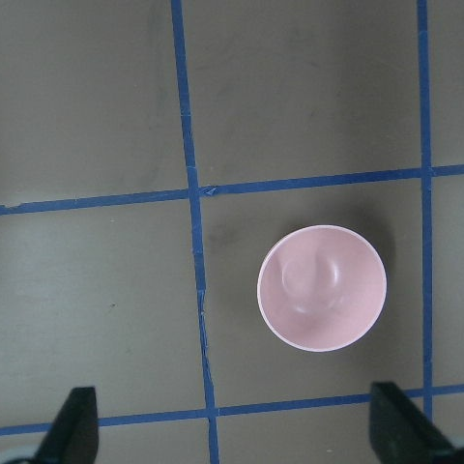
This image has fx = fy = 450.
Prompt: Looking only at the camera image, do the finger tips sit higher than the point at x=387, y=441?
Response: Yes

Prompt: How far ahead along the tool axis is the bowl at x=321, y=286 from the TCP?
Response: Roughly 30.7 centimeters

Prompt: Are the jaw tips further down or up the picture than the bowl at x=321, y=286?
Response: Down

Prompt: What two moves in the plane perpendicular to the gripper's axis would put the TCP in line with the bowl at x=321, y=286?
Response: Right by 11.5 centimeters, down by 2.9 centimeters

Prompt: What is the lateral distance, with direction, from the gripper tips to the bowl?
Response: Right by 11.5 centimeters

